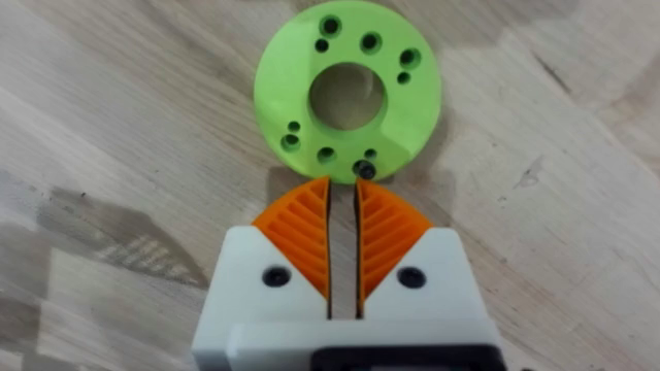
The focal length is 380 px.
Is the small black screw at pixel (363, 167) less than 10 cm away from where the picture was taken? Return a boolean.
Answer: false
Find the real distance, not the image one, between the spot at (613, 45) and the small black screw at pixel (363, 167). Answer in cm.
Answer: 13.8
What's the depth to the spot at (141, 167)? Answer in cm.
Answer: 21.3
